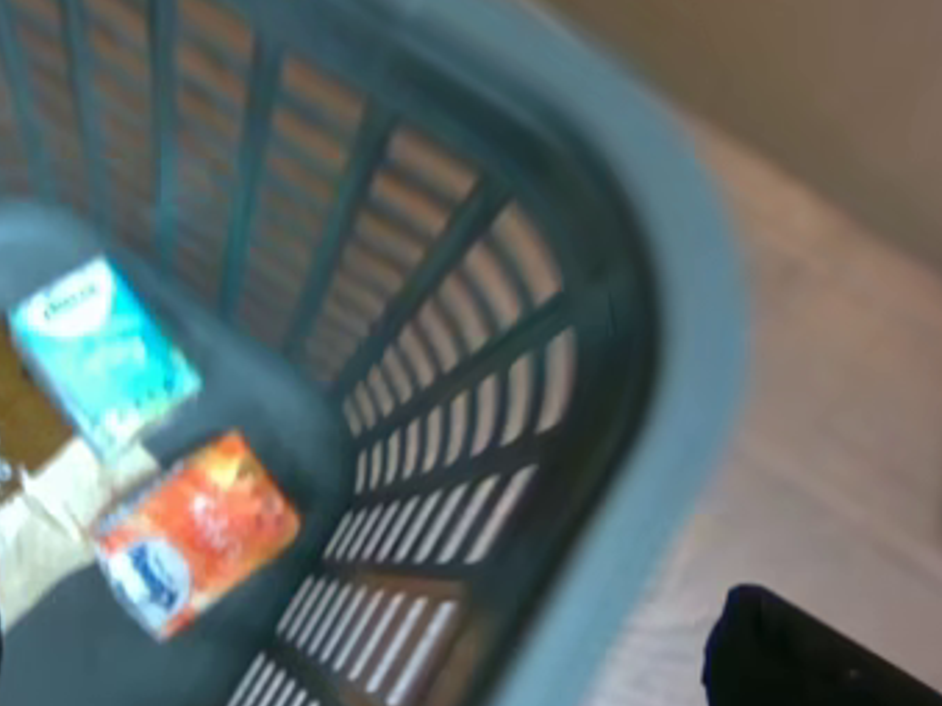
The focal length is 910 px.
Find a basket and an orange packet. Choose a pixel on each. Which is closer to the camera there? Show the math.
Basket: at (1, 37), depth ≈ 31.3 cm
Orange packet: at (207, 526), depth ≈ 37.3 cm
Comparison: 31.3 < 37.3
Closer to the camera: basket
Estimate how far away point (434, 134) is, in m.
0.223
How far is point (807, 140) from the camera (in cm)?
53.1
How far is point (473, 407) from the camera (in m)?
0.275
